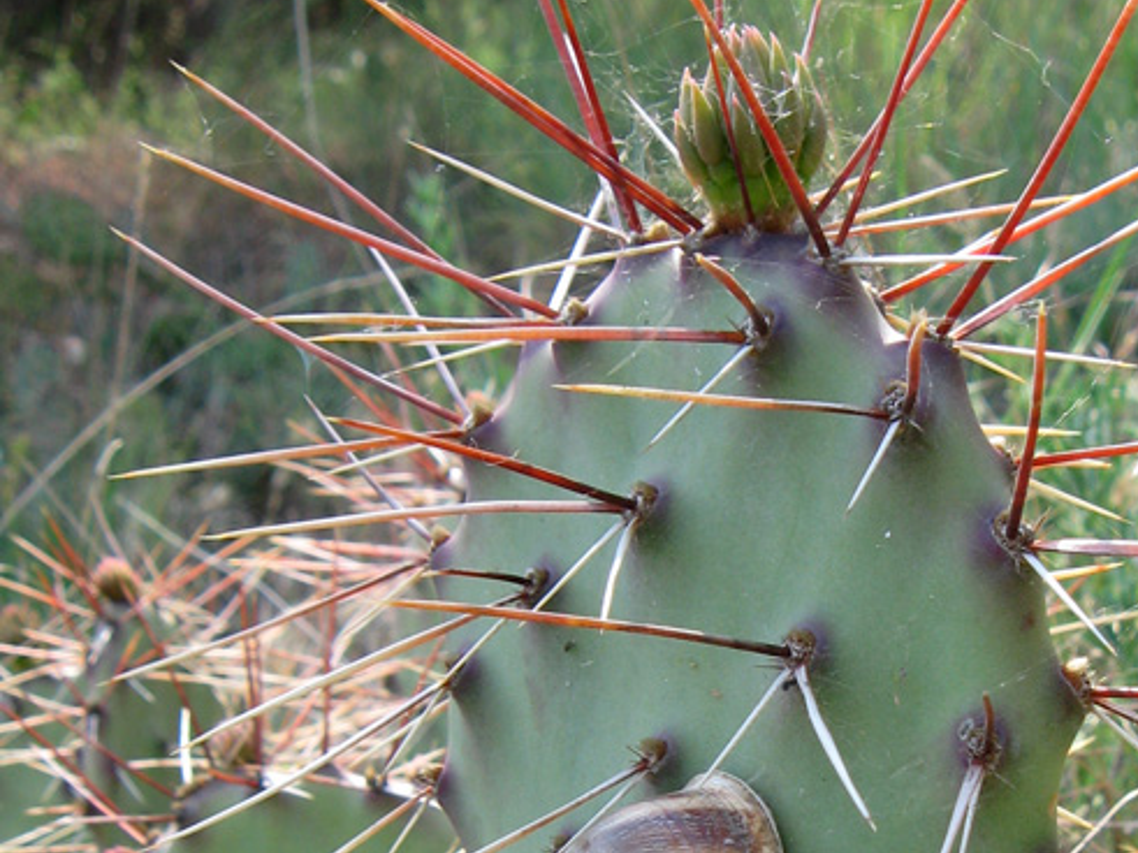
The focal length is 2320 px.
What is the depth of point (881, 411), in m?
0.242
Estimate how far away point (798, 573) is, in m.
0.248
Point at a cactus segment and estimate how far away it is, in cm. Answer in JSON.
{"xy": [770, 705], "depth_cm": 24.8}
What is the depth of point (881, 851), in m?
0.243
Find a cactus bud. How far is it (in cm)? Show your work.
Location: (740, 137)
Edge pixels: (740, 225), (759, 31)
Size in pixels = sqrt((759 - 740)**2 + (225 - 31)**2) = 195 px
Actual size ~ 2.1 cm
Distance = focal length * actual size / size in pixels = 2320 * 2.1 / 195 = 25.0 cm
